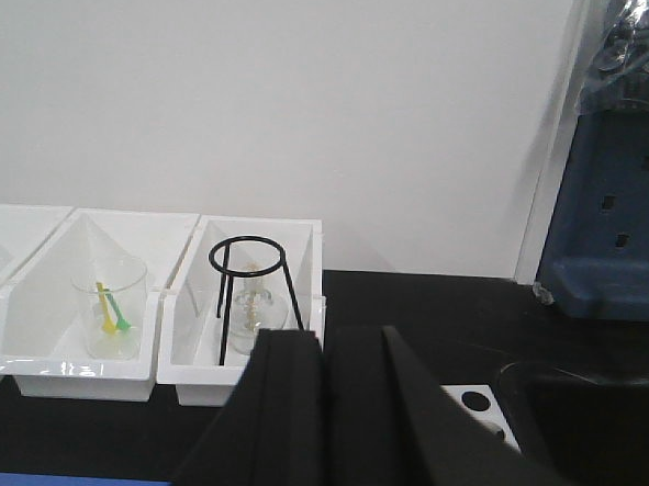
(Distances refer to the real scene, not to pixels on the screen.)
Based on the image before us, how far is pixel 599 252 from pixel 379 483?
2.548 feet

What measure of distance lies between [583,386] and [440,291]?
8.46 inches

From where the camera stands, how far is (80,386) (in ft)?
1.79

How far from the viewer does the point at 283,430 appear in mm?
79

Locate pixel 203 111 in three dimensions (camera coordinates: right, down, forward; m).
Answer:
(-0.155, -0.169, 0.688)

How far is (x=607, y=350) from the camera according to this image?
673 millimetres

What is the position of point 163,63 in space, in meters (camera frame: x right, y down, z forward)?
(-0.198, -0.222, 0.658)

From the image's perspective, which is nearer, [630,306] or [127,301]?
[127,301]

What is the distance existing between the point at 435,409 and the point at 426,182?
679mm

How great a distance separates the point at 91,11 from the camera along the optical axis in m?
0.63

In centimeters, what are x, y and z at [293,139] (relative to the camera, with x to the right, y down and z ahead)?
(-4.0, -13.6, 70.6)

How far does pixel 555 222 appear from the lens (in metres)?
0.74

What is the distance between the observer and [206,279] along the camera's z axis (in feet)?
2.15

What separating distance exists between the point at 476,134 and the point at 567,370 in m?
0.31

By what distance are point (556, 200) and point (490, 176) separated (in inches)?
3.71

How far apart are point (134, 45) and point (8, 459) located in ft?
1.52

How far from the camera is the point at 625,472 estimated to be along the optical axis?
53.5cm

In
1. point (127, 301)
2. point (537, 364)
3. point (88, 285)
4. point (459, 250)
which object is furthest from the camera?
point (459, 250)

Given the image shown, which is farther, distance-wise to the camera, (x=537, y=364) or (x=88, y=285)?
(x=88, y=285)

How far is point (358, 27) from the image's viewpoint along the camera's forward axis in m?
0.64

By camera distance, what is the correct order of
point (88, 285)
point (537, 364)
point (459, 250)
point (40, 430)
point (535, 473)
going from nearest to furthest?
point (535, 473) → point (40, 430) → point (537, 364) → point (88, 285) → point (459, 250)

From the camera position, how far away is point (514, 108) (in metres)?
0.69

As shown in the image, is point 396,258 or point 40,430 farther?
point 396,258
